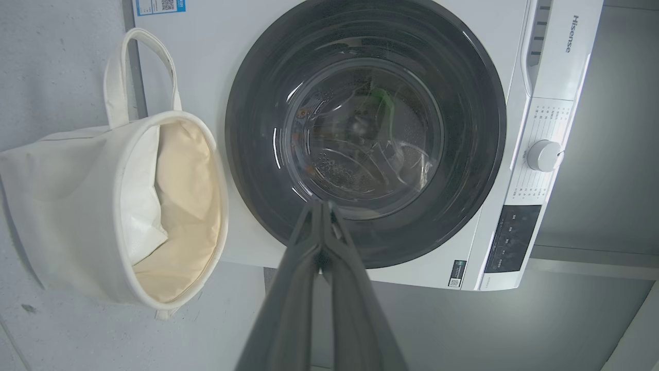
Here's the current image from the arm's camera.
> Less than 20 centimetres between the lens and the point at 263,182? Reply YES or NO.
NO
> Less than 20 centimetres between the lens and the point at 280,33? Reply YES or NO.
NO
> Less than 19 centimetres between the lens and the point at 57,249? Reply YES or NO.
NO
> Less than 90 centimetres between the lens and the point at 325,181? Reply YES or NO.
YES
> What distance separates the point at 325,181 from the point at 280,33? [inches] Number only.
10.4
